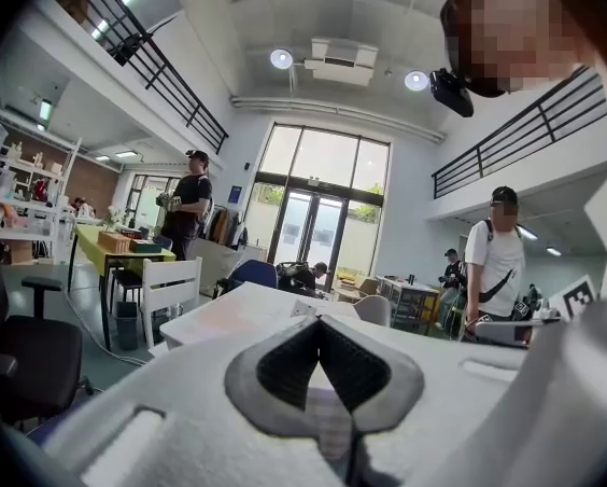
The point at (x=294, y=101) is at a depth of 3.49 metres.
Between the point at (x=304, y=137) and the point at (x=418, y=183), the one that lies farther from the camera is the point at (x=304, y=137).
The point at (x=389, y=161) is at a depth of 3.77 metres.
